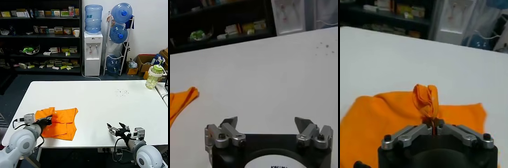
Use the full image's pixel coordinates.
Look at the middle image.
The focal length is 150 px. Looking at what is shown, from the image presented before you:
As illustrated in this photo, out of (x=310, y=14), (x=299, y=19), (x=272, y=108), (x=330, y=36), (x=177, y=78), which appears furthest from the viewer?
(x=310, y=14)

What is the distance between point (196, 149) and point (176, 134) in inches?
3.07

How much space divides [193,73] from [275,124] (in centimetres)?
40.2

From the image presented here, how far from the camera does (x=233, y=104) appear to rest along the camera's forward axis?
36.7cm

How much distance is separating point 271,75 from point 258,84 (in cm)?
4.9

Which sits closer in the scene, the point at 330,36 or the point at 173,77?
the point at 330,36

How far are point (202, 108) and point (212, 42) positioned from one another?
166.4 cm

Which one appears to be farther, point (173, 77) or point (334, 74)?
point (173, 77)

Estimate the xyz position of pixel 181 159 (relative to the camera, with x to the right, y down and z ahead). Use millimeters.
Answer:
(-136, 142, 286)

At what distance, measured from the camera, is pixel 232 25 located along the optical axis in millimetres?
1877

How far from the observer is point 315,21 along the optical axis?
5.167 feet

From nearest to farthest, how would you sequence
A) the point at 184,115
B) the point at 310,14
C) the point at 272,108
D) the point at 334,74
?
the point at 272,108
the point at 334,74
the point at 184,115
the point at 310,14

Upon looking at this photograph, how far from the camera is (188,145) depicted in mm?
306

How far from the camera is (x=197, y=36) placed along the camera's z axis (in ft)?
6.349

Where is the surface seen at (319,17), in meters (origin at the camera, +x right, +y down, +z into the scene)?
(0.741, -0.760, 1.692)

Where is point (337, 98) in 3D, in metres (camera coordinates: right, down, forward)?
(0.169, 0.029, 0.296)

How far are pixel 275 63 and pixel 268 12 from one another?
4.870 feet

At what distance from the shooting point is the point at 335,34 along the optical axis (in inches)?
20.24

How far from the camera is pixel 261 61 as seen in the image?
0.498m

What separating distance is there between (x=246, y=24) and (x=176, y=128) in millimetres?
1729

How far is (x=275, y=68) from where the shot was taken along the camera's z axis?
1.457 feet

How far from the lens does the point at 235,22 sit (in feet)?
6.440

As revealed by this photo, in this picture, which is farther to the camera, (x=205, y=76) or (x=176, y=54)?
(x=176, y=54)
